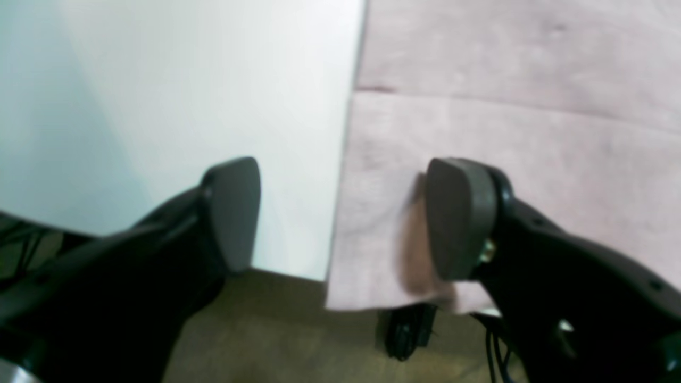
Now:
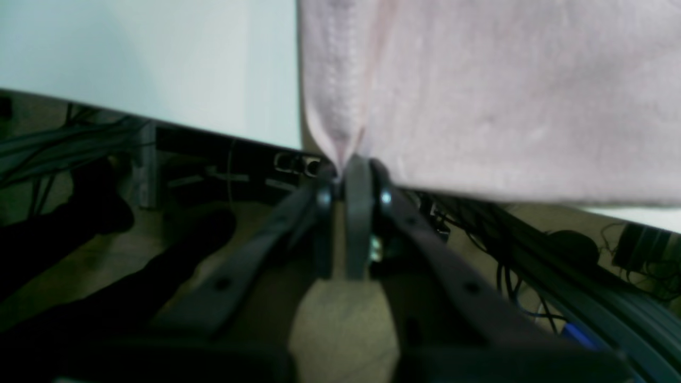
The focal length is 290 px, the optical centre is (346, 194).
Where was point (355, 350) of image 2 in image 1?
out of view
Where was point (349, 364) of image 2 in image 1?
out of view
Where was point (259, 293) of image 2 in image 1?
on the gripper
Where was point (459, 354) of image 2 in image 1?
on the gripper
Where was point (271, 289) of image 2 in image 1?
on the gripper
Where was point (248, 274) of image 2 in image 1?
on the gripper
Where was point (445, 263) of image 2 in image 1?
on the gripper
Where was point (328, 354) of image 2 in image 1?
out of view
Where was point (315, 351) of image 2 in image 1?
out of view
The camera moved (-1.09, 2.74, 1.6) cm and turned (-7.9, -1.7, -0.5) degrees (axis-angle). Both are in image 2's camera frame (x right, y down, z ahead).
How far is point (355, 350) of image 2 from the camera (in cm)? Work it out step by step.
Same point in image 1: out of view, so can't triangulate
Estimated depth ≈ 102.9 cm
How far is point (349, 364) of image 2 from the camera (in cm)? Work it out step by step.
Same point in image 1: out of view, so can't triangulate
Estimated depth ≈ 104.1 cm
